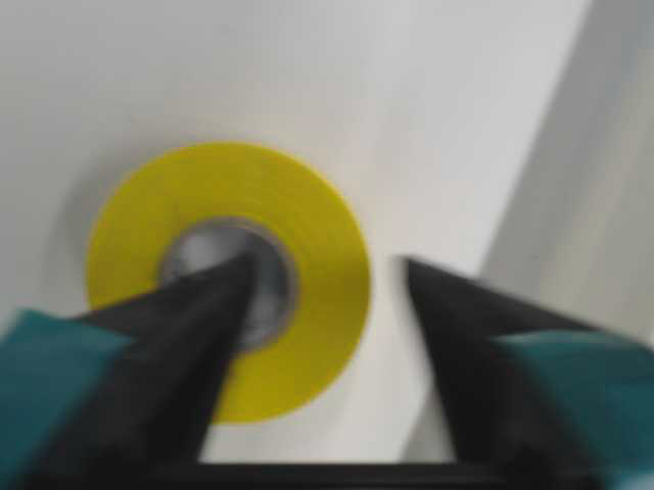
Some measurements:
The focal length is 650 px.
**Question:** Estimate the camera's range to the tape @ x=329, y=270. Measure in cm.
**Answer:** ~16.7 centimeters

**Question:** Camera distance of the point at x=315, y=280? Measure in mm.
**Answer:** ~168 millimeters

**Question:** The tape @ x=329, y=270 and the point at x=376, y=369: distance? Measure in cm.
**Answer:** ~4.1 centimeters

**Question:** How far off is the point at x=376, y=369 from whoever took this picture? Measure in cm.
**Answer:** ~19.1 centimeters

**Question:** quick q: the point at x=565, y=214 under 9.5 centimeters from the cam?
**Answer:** no

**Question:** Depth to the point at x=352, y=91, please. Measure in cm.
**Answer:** ~17.6 centimeters

